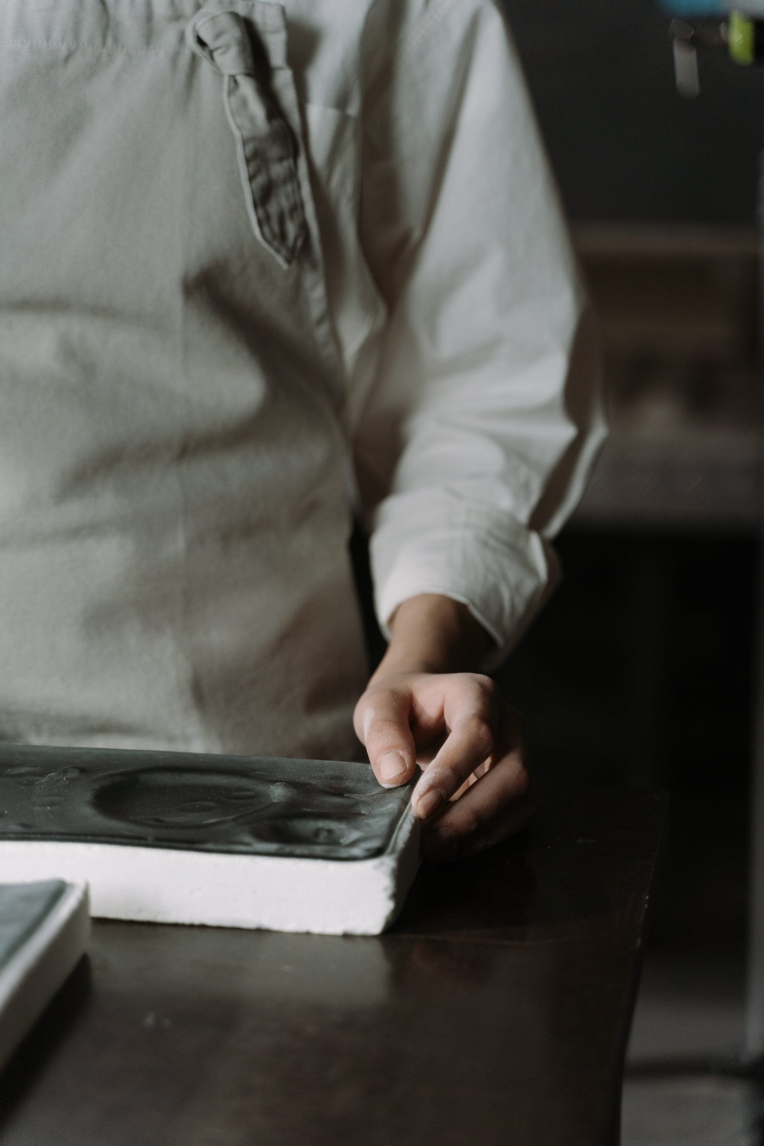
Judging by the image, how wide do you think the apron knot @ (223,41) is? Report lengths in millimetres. ~35 millimetres
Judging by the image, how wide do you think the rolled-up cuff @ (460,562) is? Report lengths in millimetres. ~128 millimetres
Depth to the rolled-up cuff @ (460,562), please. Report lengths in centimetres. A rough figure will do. ~128 centimetres
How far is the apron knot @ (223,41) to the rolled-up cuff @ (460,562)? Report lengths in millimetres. ~381 millimetres
